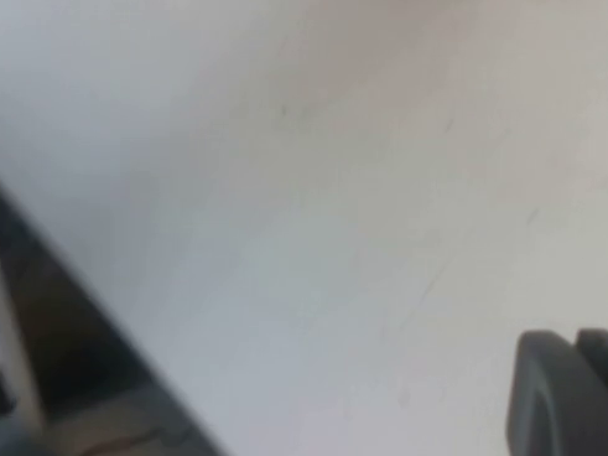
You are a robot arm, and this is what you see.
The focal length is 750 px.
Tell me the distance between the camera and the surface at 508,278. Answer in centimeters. 32.9 centimetres
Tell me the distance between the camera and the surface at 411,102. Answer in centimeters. 36.0 centimetres
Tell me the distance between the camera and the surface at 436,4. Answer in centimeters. 36.8 centimetres
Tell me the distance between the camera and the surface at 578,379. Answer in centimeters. 9.8 centimetres
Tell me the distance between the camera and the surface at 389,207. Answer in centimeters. 35.1 centimetres
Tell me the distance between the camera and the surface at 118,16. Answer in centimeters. 41.5 centimetres
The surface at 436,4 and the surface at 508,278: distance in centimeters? 13.7 centimetres
